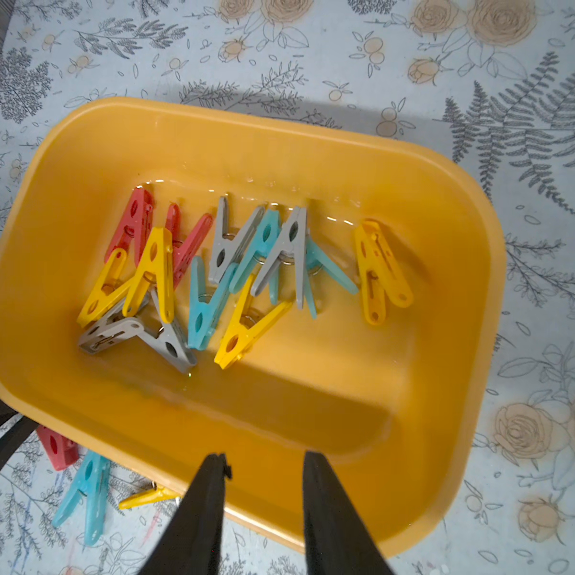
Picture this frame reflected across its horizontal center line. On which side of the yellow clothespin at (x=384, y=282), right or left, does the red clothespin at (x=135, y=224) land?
left
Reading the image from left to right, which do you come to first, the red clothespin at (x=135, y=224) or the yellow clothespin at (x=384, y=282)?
the red clothespin
